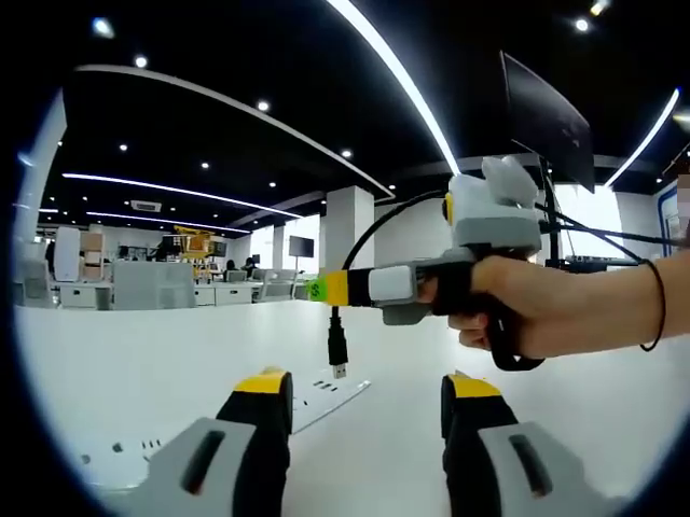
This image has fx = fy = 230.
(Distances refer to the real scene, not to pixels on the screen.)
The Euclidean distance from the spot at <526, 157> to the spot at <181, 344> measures 4.38m.
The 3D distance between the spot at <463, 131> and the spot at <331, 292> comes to 3.49m.
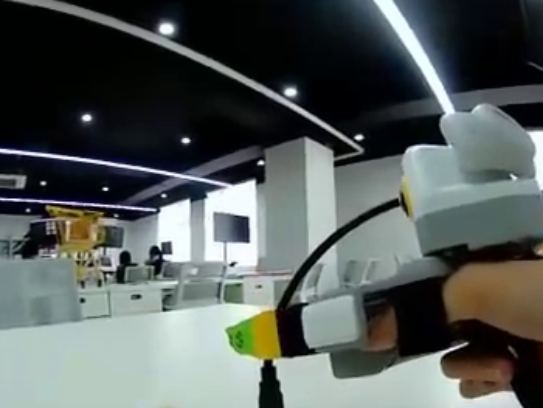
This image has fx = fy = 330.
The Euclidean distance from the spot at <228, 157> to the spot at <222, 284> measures 3.56m.
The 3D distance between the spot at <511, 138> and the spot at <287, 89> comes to 3.68m.
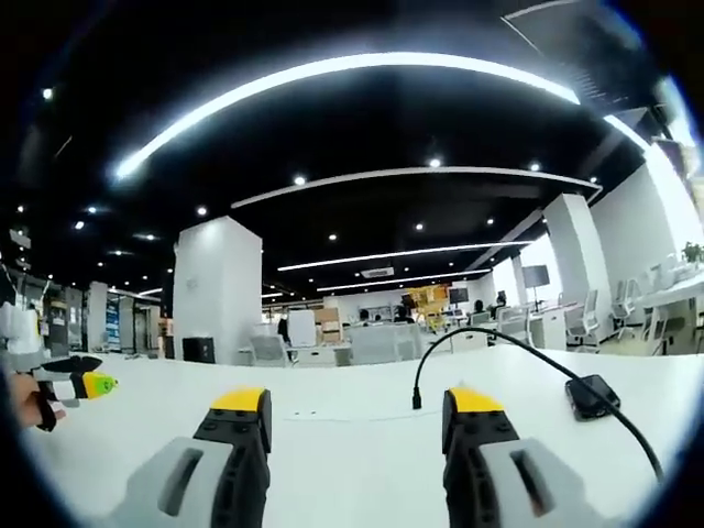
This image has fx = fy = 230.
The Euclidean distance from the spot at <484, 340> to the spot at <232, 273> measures 3.21m.
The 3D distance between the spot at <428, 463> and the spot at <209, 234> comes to 3.49m.
